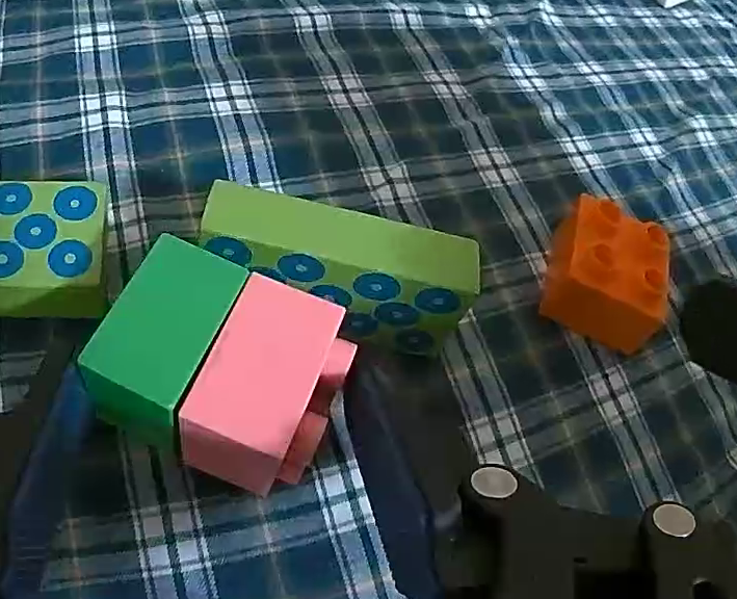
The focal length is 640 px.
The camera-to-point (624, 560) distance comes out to 7.5 cm.
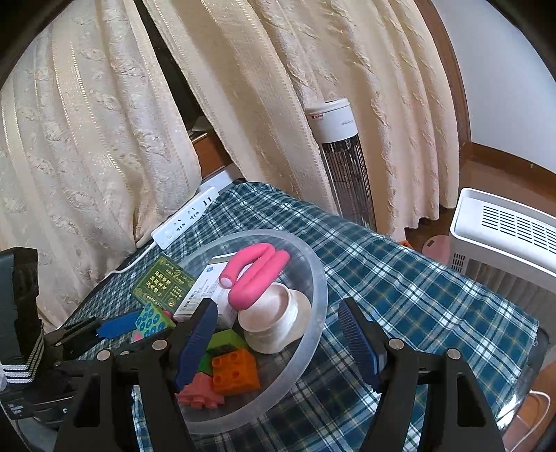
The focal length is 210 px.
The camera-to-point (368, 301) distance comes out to 16.0 cm.
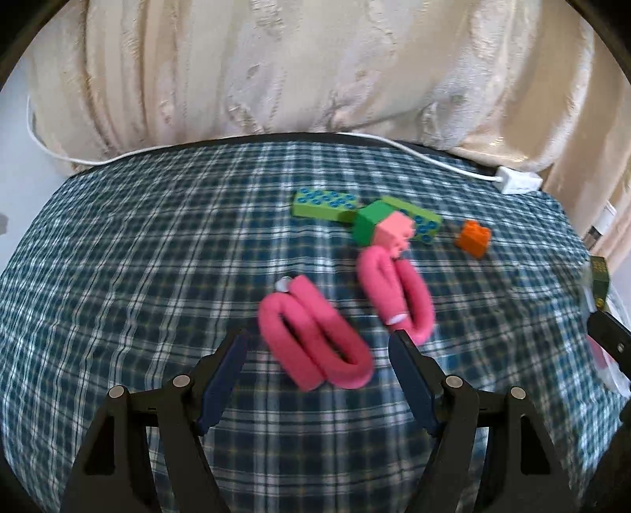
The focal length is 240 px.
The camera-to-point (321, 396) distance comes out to 13.1 cm.
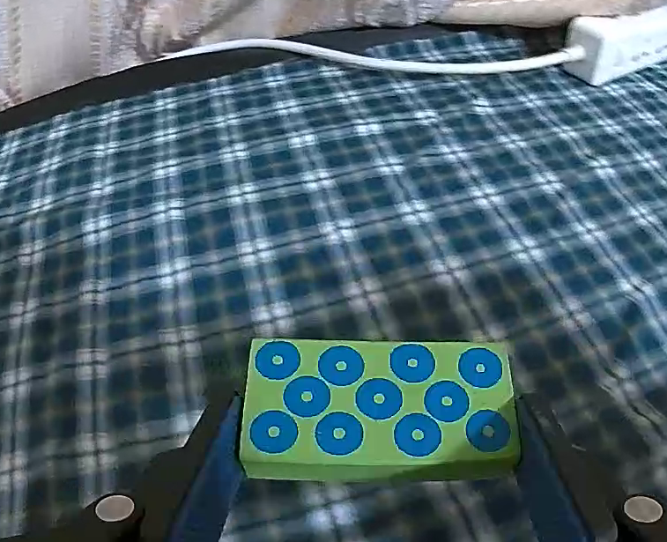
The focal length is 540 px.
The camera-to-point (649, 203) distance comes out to 26.1 cm.
